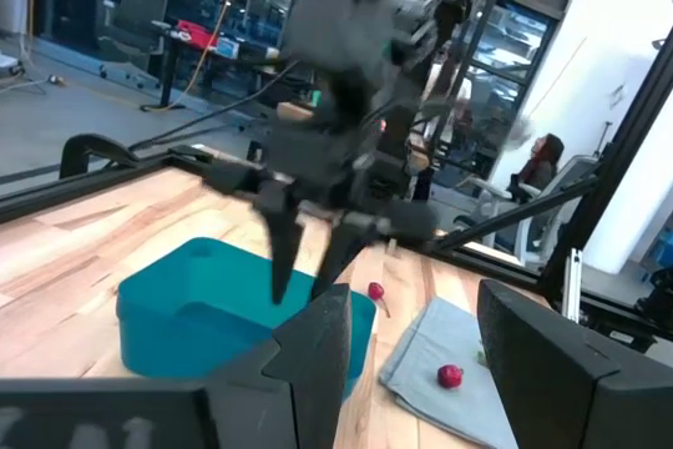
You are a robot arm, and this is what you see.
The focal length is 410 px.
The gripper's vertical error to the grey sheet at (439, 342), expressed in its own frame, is 23.7 cm down.
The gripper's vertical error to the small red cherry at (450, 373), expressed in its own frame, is 22.1 cm down.
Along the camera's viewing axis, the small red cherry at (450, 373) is 40.7 cm out.
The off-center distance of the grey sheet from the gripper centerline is 6.5 cm to the right.
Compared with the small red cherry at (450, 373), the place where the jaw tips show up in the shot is higher.
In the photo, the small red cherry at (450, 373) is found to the right of the gripper.
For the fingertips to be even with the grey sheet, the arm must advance 31.0 cm.
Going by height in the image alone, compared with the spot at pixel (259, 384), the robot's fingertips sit higher.
